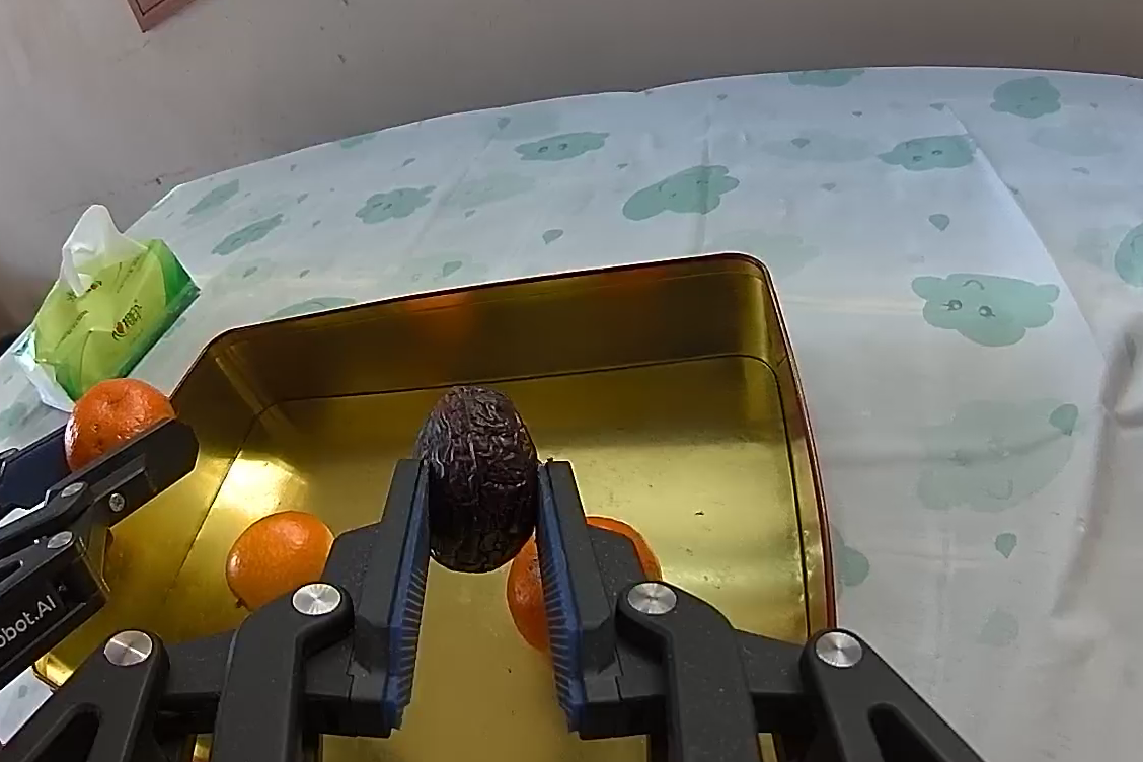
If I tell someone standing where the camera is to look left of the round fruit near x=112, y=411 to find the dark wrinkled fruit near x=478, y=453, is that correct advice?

No.

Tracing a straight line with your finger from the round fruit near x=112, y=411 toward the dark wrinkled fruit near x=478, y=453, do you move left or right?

Right.

